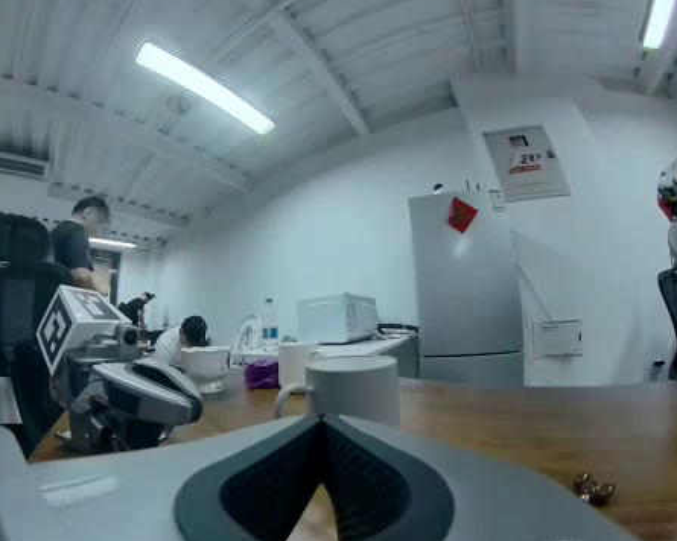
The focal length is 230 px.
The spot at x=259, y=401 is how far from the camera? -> 0.33 meters
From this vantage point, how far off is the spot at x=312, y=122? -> 2.25 meters
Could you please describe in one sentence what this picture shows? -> The picture is a wide-angle view across a wooden table with pale mugs and a gripper device on it, in a white-walled room with a fridge, a microwave and a few people in the background.
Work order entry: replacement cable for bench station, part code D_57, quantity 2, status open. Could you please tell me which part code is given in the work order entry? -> The part code given is D_57.
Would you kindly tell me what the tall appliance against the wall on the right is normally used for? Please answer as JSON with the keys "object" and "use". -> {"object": "refrigerator", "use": "keeping food and drinks cold"}
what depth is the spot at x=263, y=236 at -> 2.61 meters
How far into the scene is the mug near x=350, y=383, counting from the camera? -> 0.15 meters
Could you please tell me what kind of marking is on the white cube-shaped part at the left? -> It has a black and white square marker pattern on it.
